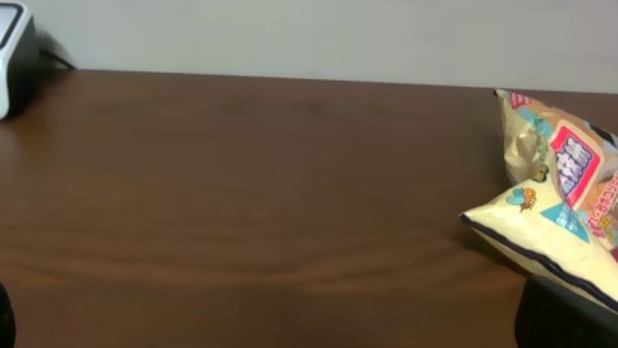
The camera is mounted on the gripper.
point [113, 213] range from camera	36.5 centimetres
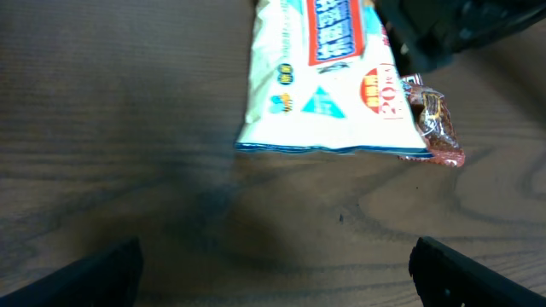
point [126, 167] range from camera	16.6 centimetres
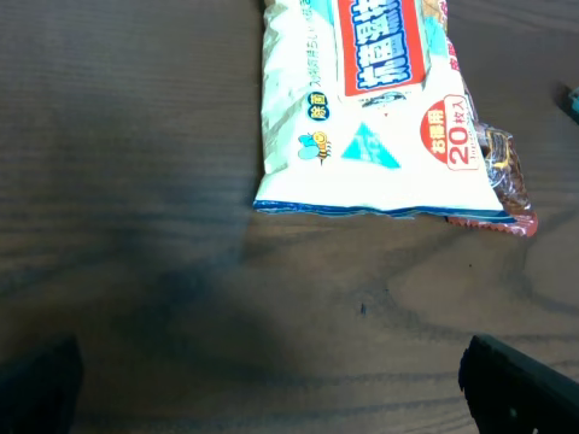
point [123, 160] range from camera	18.4 centimetres
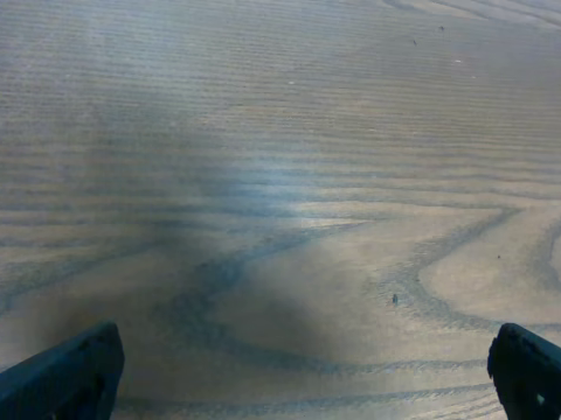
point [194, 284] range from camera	17.0 centimetres
